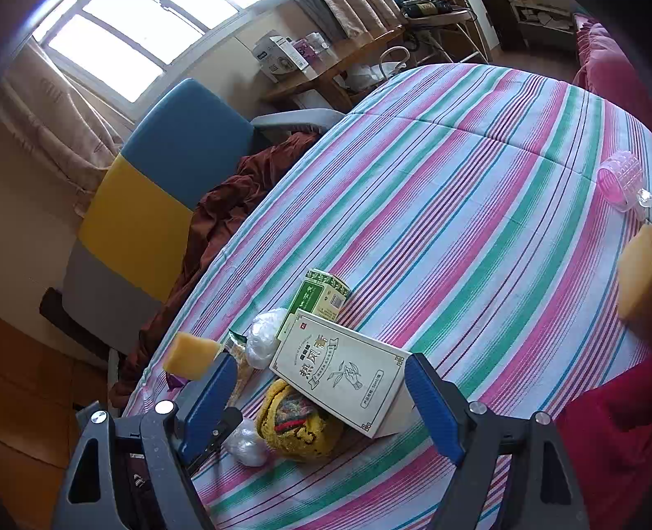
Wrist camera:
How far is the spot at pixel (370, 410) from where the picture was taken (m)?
It's roughly 0.118 m from the lens.
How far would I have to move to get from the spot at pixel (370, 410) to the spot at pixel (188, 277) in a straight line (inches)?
approx 19.9 in
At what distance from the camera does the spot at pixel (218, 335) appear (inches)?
I'd say 12.2 in.
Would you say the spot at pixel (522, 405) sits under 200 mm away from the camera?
Yes
